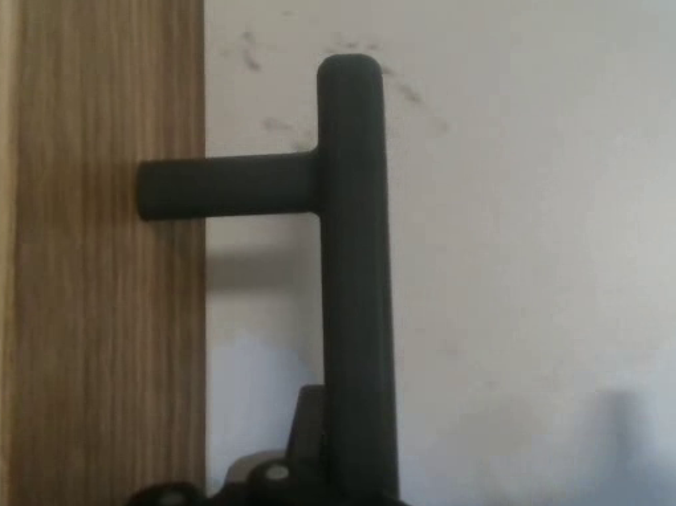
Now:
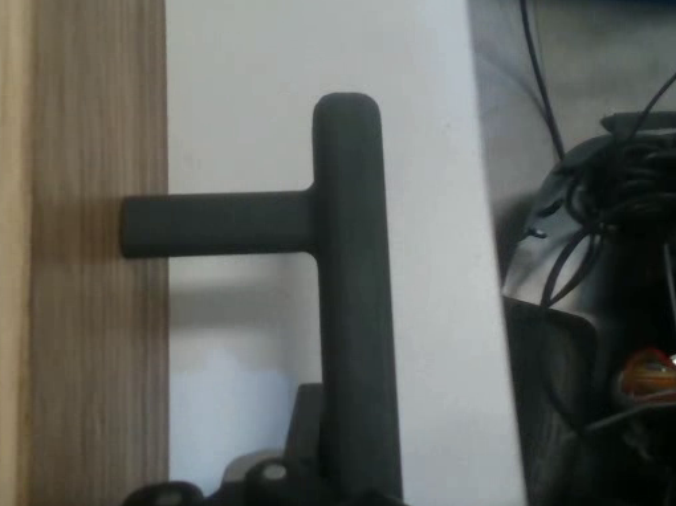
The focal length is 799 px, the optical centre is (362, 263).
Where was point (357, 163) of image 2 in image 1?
moved
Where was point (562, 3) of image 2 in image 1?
out of view
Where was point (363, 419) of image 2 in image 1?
moved
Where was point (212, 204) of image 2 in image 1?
moved
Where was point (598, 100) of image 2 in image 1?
out of view
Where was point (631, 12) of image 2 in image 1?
out of view
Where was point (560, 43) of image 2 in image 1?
out of view
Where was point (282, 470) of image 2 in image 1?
on the gripper
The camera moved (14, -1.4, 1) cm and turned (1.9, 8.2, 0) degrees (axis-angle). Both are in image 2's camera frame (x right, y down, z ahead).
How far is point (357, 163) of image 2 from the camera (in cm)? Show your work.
Same point in image 1: it moved, so can't triangulate
Depth ~ 14.9 cm
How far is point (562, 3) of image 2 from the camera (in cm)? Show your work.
Same point in image 1: out of view, so can't triangulate
Depth ~ 82.3 cm
